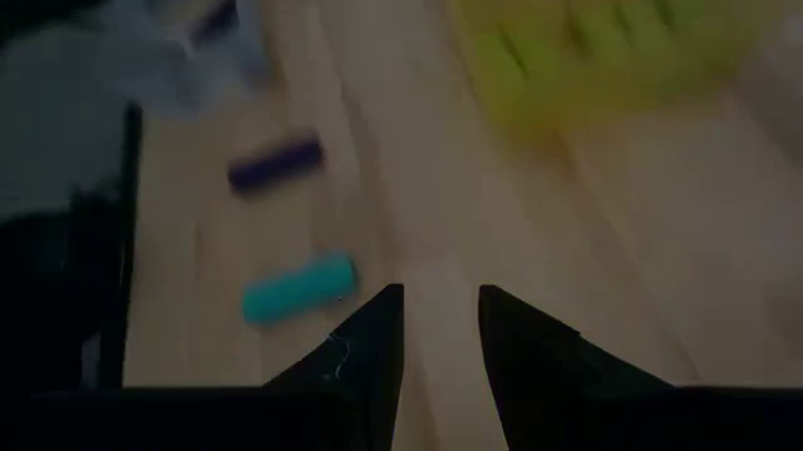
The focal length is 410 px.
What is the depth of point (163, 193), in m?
0.345
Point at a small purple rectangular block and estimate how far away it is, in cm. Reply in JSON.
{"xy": [257, 173], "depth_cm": 31.9}
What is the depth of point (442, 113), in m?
0.314
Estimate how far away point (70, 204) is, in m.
0.360
